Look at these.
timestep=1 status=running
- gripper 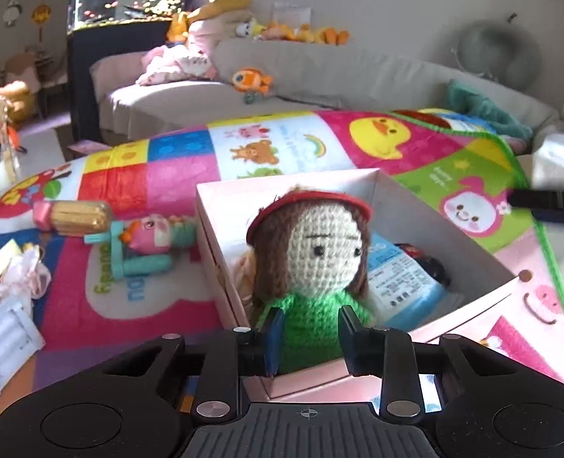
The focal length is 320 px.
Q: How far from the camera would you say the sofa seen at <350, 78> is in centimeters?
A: The sofa seen at <350, 78> sits 118 centimetres from the camera.
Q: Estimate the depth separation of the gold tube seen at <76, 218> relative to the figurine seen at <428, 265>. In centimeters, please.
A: The camera's distance to the gold tube seen at <76, 218> is greater than its distance to the figurine seen at <428, 265> by 4 centimetres.
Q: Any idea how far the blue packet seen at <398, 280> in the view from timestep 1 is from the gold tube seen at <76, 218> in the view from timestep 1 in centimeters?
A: Measured point to point, the blue packet seen at <398, 280> in the view from timestep 1 and the gold tube seen at <76, 218> in the view from timestep 1 are 31 centimetres apart.
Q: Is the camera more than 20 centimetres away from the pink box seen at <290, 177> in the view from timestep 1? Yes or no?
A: Yes
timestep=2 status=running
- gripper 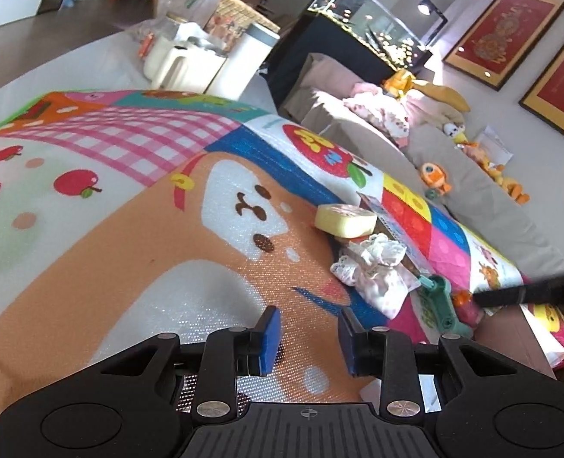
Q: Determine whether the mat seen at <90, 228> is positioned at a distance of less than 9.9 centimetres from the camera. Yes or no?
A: No
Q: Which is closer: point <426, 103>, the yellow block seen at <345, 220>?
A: In this photo, of point <426, 103> and the yellow block seen at <345, 220>, the one closer to the camera is the yellow block seen at <345, 220>.
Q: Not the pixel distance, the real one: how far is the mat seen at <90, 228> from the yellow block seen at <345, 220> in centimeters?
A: The distance from the mat seen at <90, 228> to the yellow block seen at <345, 220> is 18 centimetres.
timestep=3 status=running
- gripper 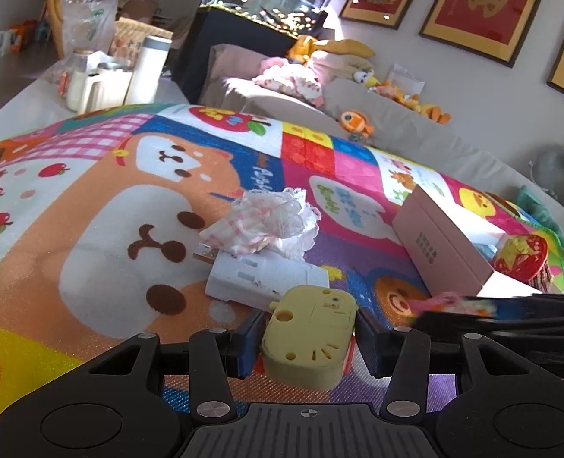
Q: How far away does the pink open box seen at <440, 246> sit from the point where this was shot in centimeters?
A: From where the picture was taken, the pink open box seen at <440, 246> is about 30 centimetres away.
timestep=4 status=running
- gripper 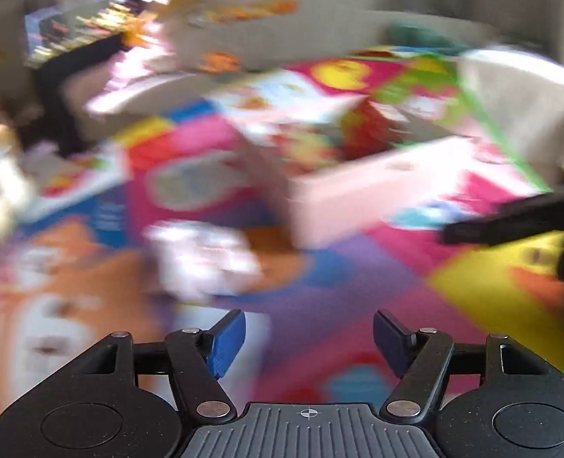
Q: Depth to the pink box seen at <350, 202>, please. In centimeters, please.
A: The camera depth at the pink box seen at <350, 202> is 27 centimetres.
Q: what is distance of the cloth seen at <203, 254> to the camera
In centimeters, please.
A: In this image, the depth of the cloth seen at <203, 254> is roughly 24 centimetres.
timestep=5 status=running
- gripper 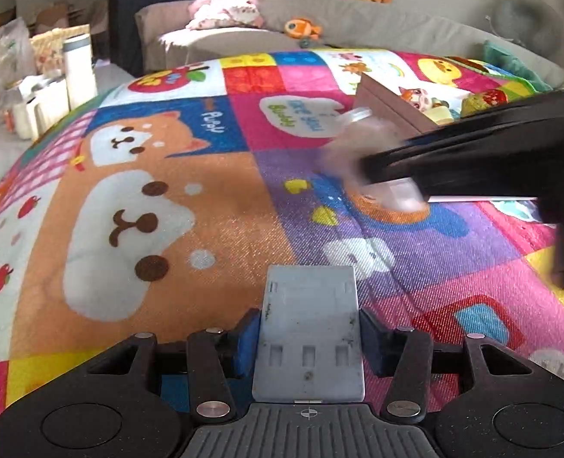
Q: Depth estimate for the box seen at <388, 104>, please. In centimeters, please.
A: The box seen at <388, 104> is at a depth of 32 centimetres.
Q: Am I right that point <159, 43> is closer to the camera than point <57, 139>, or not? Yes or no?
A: No
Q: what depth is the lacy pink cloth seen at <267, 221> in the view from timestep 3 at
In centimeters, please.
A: Along the camera's viewing axis, the lacy pink cloth seen at <267, 221> in the view from timestep 3 is 19 centimetres out.
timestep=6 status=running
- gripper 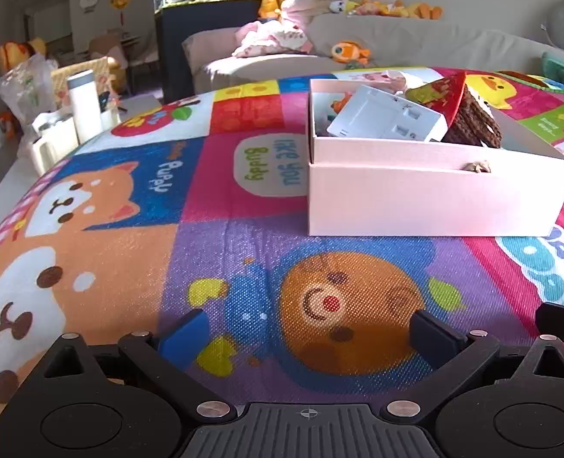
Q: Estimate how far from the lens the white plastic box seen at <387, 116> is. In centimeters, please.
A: Along the camera's viewing axis, the white plastic box seen at <387, 116> is 20 centimetres out.
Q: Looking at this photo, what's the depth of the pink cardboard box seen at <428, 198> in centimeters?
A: The pink cardboard box seen at <428, 198> is at a depth of 19 centimetres.
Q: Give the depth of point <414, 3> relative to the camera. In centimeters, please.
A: Seen from the camera, point <414, 3> lies at a depth of 126 centimetres.
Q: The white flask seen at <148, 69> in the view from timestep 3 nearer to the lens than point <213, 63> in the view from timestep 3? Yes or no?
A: Yes
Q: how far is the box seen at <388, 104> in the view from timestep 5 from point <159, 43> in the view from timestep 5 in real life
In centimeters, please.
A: The estimated distance from the box seen at <388, 104> in the view from timestep 5 to point <159, 43> in the view from timestep 5 is 187 centimetres.
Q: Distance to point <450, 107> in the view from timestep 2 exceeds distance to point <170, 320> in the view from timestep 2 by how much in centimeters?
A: Taking point <170, 320> in the view from timestep 2 as the reference, point <450, 107> in the view from timestep 2 is farther away by 163 centimetres.
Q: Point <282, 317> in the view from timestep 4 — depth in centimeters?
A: The distance from the camera to point <282, 317> in the view from timestep 4 is 23 centimetres.
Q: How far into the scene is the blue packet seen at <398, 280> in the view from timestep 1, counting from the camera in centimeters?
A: The blue packet seen at <398, 280> in the view from timestep 1 lies at roughly 22 centimetres from the camera.
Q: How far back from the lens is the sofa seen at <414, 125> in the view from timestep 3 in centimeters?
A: The camera is separated from the sofa seen at <414, 125> in the view from timestep 3 by 148 centimetres.
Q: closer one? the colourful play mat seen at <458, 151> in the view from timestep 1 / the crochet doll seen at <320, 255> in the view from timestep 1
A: Between the colourful play mat seen at <458, 151> in the view from timestep 1 and the crochet doll seen at <320, 255> in the view from timestep 1, the one more in the foreground is the crochet doll.
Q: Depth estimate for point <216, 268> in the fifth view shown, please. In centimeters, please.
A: The camera sees point <216, 268> in the fifth view shown at a depth of 20 centimetres.
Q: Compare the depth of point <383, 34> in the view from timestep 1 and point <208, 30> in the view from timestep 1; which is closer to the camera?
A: Between point <383, 34> in the view from timestep 1 and point <208, 30> in the view from timestep 1, the one that comes first in depth is point <383, 34> in the view from timestep 1.
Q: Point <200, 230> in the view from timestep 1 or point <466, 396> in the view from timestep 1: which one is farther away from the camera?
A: Of point <200, 230> in the view from timestep 1 and point <466, 396> in the view from timestep 1, the one sitting further away is point <200, 230> in the view from timestep 1.
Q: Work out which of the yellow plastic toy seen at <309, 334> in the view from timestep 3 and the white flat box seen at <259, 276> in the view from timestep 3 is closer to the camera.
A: Checking the yellow plastic toy seen at <309, 334> in the view from timestep 3 against the white flat box seen at <259, 276> in the view from timestep 3, the one with less depth is the yellow plastic toy.
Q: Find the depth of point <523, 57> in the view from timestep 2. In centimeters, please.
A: The camera depth at point <523, 57> in the view from timestep 2 is 146 centimetres.
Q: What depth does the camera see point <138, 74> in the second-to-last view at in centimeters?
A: The range from the camera to point <138, 74> in the second-to-last view is 196 centimetres.
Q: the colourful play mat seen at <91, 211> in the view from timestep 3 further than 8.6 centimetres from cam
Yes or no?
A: Yes
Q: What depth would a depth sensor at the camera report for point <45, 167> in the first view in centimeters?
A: As far as I can tell, point <45, 167> in the first view is 76 centimetres from the camera.
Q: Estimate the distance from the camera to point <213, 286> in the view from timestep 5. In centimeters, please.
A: The camera depth at point <213, 286> in the view from timestep 5 is 19 centimetres.
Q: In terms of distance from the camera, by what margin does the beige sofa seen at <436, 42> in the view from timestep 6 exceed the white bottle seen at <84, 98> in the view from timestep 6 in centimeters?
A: Depth-wise, the beige sofa seen at <436, 42> in the view from timestep 6 exceeds the white bottle seen at <84, 98> in the view from timestep 6 by 50 centimetres.
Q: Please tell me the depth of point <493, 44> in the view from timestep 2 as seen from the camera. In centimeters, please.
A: Relative to the camera, point <493, 44> in the view from timestep 2 sits at a depth of 171 centimetres.
